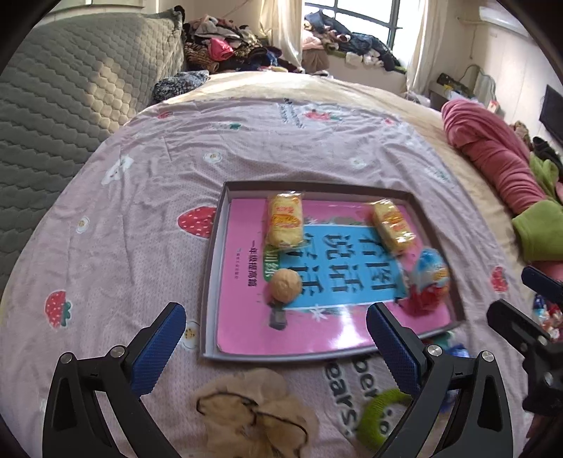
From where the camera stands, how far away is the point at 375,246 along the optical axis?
0.275 metres

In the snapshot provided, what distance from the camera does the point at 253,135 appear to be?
423 millimetres

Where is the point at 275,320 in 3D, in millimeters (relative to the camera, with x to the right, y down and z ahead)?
(-3, 81, 212)

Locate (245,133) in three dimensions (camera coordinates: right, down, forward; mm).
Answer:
(-70, -233, 427)

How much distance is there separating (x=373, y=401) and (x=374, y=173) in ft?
1.210

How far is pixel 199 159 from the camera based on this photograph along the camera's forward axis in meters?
0.363

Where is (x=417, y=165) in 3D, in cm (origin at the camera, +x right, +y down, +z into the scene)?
(33.4, -18.2, 42.0)

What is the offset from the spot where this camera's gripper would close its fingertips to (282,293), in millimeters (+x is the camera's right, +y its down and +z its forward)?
(4, 17, 82)

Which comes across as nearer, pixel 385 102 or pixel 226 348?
pixel 226 348

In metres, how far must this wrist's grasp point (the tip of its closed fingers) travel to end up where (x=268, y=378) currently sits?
0.071

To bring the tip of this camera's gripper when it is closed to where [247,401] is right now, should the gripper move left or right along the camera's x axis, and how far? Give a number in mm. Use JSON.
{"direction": "left", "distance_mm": 22}

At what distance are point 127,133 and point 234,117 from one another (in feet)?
0.998

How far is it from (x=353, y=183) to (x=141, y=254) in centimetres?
34.3

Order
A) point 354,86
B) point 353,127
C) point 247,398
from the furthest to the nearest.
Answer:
1. point 354,86
2. point 353,127
3. point 247,398

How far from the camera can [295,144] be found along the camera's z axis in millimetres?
405

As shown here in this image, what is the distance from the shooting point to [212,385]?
12.4 cm

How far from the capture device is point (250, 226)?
282 mm

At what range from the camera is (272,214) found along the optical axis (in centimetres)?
26.3

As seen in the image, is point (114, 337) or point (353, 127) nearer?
point (114, 337)

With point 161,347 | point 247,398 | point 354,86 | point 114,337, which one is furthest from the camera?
point 354,86

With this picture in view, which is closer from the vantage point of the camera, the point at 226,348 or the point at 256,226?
the point at 226,348

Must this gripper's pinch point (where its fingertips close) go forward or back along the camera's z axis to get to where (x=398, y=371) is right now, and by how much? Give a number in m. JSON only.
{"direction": "back", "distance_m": 0.061}

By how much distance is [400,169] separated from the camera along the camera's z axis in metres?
0.388

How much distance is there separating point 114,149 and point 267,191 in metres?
0.423

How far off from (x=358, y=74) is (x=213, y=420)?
2.934m

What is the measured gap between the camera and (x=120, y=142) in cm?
40.4

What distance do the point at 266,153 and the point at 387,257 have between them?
0.277m
